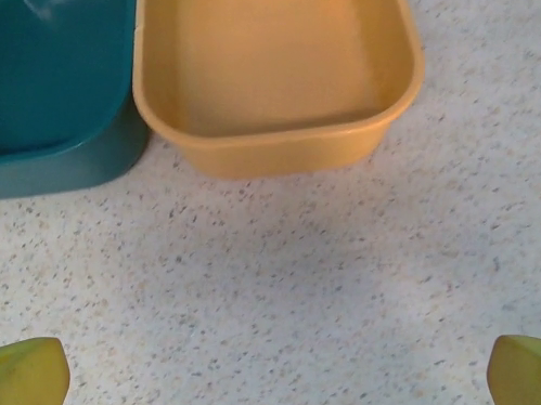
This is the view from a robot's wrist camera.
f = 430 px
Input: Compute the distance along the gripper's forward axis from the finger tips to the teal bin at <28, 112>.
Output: 24.2 cm
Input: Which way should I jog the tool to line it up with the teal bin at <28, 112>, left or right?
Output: left
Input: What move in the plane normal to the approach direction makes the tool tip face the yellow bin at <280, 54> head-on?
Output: right 0.5 cm, then up 3.1 cm
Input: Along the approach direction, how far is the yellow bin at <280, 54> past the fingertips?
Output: 27.0 cm
